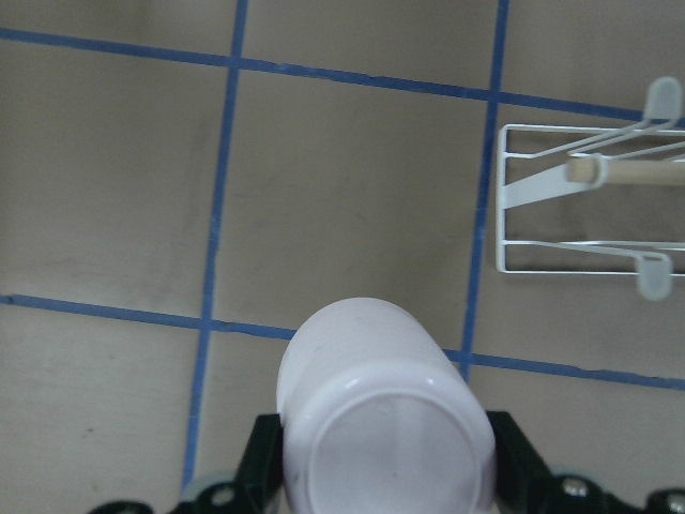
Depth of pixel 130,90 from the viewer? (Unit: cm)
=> 45.2 cm
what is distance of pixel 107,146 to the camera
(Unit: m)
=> 0.452 m
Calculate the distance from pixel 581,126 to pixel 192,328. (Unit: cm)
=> 39.9 cm
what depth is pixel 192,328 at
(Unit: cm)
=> 45.5 cm
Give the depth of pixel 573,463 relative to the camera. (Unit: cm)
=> 45.6 cm
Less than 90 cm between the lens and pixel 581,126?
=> yes
